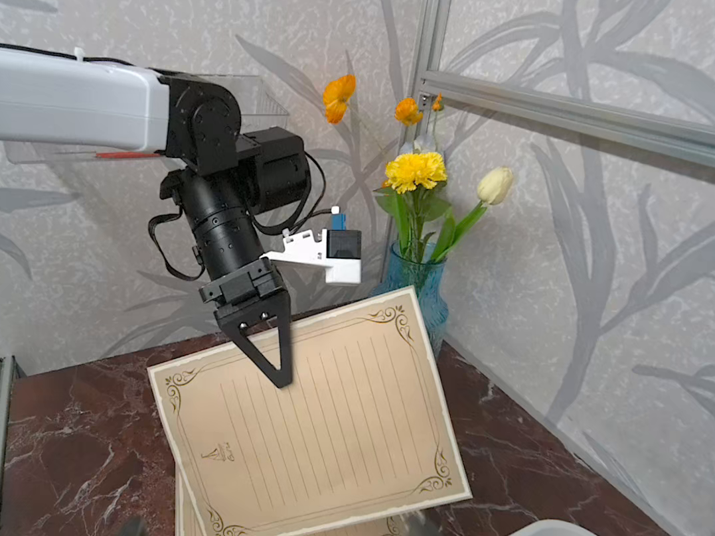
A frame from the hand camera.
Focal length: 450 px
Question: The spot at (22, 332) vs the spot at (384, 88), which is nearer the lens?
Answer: The spot at (22, 332).

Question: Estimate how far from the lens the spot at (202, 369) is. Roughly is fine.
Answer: ~39 cm.

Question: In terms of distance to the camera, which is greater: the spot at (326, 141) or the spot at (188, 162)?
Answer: The spot at (326, 141).

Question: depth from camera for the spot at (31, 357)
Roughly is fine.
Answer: ~65 cm.

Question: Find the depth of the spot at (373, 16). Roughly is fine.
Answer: ~74 cm.

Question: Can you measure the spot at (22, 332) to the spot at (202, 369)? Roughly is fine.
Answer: ~45 cm.

